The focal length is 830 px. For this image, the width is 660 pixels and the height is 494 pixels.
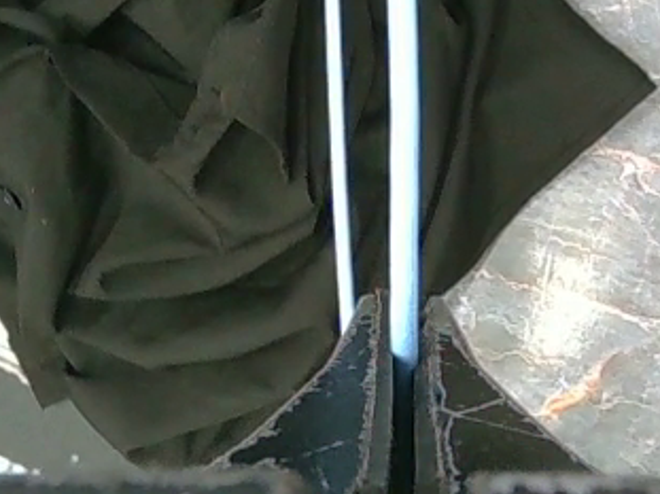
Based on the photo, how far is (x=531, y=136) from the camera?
1.211ft

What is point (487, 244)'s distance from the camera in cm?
39.1

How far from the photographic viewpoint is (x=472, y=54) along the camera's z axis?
35.5 cm

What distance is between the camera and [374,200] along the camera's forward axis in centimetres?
35.1

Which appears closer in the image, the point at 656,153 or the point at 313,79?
the point at 313,79

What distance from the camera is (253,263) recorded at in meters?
0.36

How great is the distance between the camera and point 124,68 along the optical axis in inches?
12.89

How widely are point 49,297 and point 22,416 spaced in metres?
0.12

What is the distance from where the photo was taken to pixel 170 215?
364 mm

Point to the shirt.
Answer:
(145, 102)

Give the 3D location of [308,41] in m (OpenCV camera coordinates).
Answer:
(-0.008, -0.081, 0.326)

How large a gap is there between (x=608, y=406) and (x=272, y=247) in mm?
179

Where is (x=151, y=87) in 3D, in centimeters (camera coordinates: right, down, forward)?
(-6.8, -6.1, 32.6)

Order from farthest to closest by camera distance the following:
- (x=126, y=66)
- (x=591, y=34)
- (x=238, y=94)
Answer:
1. (x=591, y=34)
2. (x=126, y=66)
3. (x=238, y=94)

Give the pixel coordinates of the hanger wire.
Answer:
(402,39)

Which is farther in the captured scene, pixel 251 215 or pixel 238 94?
pixel 251 215

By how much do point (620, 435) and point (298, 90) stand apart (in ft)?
0.74

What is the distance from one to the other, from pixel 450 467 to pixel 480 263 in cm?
32.8

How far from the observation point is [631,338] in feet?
1.26
